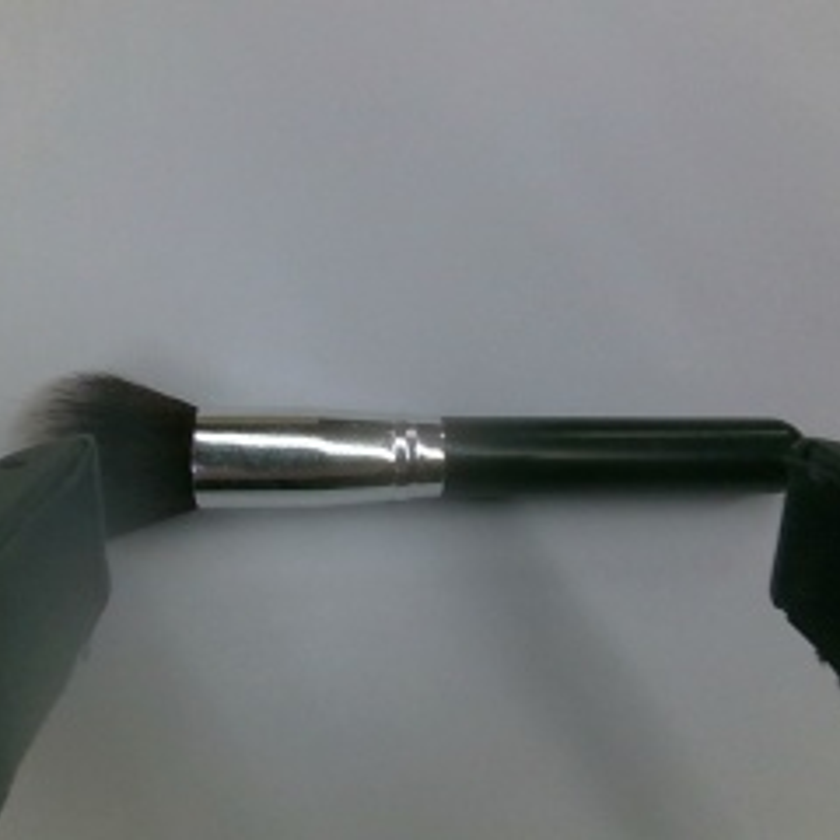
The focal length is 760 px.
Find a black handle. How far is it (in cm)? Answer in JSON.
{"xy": [565, 453], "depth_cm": 15.6}
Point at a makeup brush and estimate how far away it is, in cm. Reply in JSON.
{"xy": [187, 460], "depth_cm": 14.9}
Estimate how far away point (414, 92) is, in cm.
19.1
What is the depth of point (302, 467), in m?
0.153
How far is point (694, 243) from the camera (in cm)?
18.4
